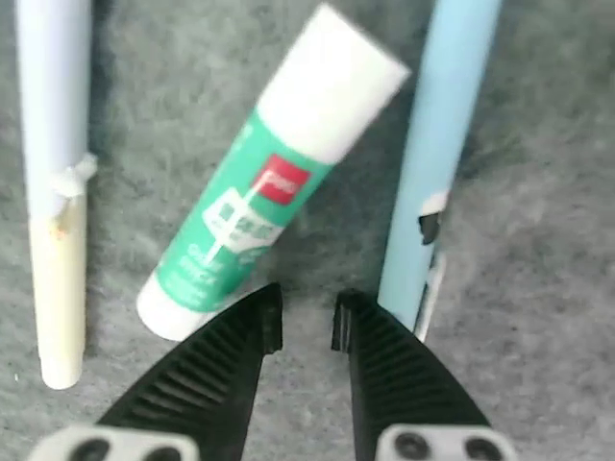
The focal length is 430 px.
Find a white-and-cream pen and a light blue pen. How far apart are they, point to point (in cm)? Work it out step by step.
White-and-cream pen: pixel (53, 192), depth ≈ 9.5 cm
Light blue pen: pixel (437, 163), depth ≈ 8.9 cm
Offset in the image plane ≈ 8.3 cm
Depth offset = 9.5 - 8.9 = 0.6 cm
Total distance = sqrt(offset in the image plane^2 + depth offset^2) = sqrt(8.3^2 + 0.6^2) = 8.3 cm
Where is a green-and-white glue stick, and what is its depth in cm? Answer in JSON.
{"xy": [274, 173], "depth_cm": 8.1}
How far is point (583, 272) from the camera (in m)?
0.108
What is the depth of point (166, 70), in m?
0.089
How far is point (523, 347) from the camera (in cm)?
12.2
